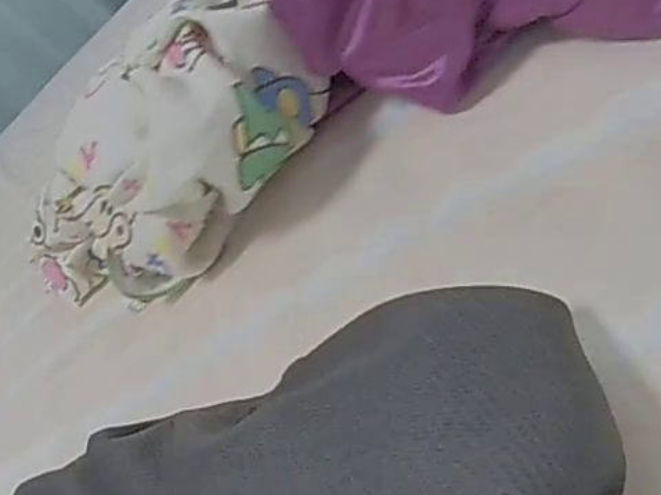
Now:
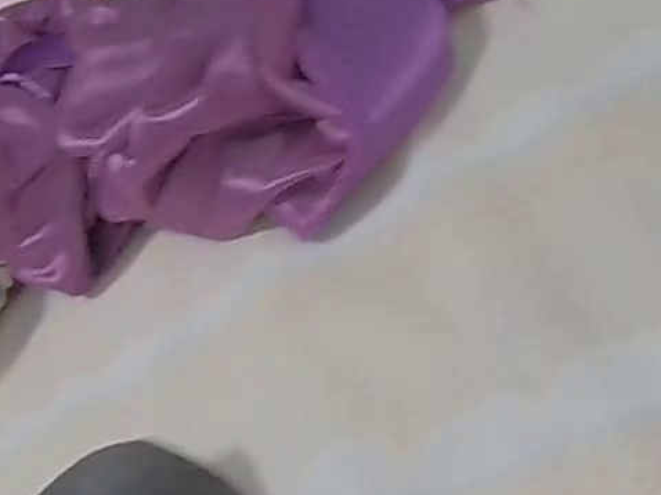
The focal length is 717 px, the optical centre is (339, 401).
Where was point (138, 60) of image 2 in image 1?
out of view
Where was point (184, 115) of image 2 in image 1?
out of view
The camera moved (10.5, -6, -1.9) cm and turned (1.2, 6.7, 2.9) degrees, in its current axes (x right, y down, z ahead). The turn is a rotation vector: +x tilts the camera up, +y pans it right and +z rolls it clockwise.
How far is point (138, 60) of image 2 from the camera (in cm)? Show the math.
Match in image 1: out of view, so can't triangulate
Estimated depth ≈ 19.9 cm
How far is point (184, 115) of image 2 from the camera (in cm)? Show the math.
Match in image 1: out of view, so can't triangulate
Estimated depth ≈ 18.2 cm
